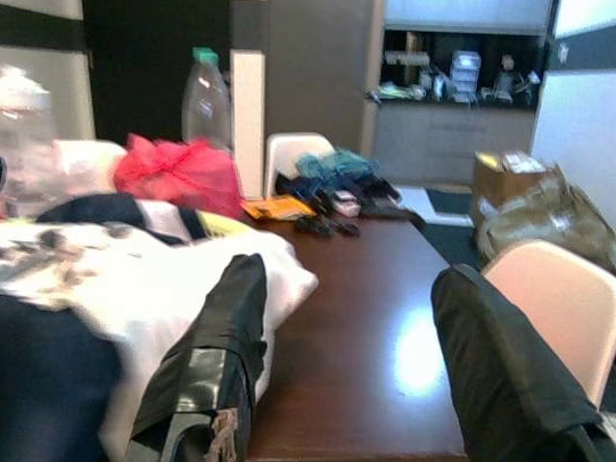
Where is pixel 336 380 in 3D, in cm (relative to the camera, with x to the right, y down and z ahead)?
(2.3, 12.1, 37.7)

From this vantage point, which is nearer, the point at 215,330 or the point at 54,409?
the point at 215,330

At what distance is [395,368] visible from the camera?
15.61 inches

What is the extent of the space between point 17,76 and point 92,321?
1.413ft

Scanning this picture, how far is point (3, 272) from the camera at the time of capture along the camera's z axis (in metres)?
0.33

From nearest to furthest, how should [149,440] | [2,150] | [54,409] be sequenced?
1. [149,440]
2. [54,409]
3. [2,150]

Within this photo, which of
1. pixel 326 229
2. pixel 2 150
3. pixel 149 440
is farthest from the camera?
pixel 326 229

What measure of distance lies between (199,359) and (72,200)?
479 mm

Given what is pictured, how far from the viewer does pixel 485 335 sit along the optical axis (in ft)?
0.26

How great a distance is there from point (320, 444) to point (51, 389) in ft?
0.58

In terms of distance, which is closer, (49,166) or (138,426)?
(138,426)

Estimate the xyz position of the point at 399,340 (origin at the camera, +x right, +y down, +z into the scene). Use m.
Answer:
(0.086, 0.103, 0.438)

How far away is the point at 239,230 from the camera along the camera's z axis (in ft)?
1.48

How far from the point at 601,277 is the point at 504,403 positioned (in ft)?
1.83

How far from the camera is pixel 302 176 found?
1475 millimetres

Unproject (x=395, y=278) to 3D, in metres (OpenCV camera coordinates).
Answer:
(0.108, 0.058, 0.573)

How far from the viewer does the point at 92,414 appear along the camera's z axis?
0.21 m

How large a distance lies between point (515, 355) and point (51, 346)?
0.22m

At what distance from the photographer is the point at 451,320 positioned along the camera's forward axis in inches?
3.63

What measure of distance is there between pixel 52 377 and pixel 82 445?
33 mm

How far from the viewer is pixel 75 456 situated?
0.20 m

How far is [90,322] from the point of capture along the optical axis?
23.6 cm

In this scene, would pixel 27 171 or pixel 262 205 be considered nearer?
pixel 27 171
